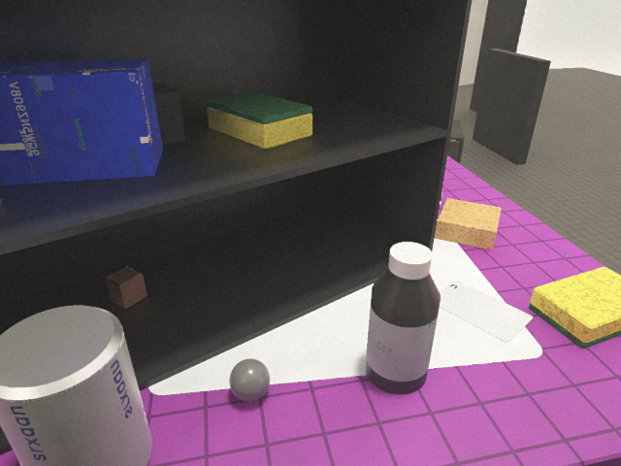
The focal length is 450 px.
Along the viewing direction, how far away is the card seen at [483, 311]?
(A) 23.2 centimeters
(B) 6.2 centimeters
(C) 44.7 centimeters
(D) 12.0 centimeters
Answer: C
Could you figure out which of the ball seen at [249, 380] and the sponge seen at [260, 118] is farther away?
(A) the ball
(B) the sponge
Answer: B
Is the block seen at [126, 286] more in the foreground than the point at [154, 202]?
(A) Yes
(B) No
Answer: B
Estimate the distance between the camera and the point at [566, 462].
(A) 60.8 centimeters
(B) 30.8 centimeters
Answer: B
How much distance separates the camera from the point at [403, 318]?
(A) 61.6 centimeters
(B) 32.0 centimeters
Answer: B
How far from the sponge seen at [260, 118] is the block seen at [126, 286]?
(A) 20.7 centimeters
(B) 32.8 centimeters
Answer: A
